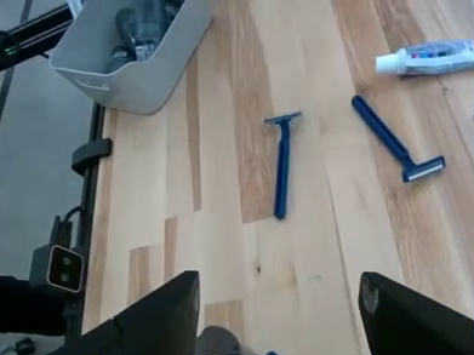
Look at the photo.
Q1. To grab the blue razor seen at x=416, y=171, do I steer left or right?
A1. For the blue razor seen at x=416, y=171, it's right.

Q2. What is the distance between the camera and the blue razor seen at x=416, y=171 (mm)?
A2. That's 333mm.

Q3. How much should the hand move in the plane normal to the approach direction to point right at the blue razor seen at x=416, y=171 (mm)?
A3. Move the gripper 136mm to the right and 23mm down.

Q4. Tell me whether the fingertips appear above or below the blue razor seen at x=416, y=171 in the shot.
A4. The fingertips appear below the blue razor seen at x=416, y=171 in the shot.

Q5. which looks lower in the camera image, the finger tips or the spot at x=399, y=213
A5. The finger tips are lower in the camera image.

